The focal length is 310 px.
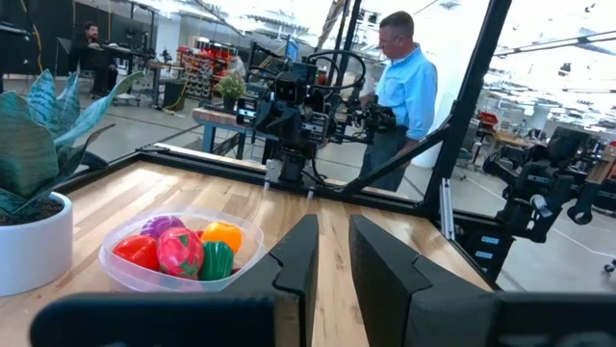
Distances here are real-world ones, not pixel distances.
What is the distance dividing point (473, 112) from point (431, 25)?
4.45 meters

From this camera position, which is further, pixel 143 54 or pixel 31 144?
pixel 143 54

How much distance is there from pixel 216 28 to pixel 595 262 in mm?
5544

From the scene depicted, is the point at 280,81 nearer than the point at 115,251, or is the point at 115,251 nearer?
the point at 115,251

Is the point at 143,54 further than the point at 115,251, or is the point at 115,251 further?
the point at 143,54

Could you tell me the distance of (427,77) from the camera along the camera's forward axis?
1656 millimetres

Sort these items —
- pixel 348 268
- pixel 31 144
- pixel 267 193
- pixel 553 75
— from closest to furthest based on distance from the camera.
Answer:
pixel 31 144 < pixel 348 268 < pixel 267 193 < pixel 553 75

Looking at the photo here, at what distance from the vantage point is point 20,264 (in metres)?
0.31

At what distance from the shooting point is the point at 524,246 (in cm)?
318.2

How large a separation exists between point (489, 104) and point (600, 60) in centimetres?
125.9

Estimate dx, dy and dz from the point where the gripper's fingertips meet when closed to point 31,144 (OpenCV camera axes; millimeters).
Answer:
(-267, -49, 174)

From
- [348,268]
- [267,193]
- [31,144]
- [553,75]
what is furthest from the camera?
[553,75]

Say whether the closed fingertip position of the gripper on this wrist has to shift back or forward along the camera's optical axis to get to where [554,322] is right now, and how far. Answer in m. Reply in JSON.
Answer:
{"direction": "back", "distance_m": 0.074}

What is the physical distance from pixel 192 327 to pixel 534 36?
5447 millimetres

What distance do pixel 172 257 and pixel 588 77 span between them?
5.31 meters

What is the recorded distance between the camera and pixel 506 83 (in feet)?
14.49

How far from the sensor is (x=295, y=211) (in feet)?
2.14

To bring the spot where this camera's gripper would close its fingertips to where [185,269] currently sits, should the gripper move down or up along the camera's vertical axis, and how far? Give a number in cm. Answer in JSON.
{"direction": "down", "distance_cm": 8.0}

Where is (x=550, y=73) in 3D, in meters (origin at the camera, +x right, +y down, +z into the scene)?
(3.212, -1.379, 4.134)

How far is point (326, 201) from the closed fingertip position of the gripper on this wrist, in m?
0.63

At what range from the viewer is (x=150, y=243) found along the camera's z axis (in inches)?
13.84

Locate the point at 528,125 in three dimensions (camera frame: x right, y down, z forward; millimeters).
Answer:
(3065, -714, 4333)

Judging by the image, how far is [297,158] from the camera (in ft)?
2.47

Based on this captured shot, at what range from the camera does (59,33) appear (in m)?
4.31

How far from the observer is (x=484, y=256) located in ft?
2.67

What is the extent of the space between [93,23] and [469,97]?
5554 mm

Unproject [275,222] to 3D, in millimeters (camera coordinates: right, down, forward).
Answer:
(-65, 84, 582)
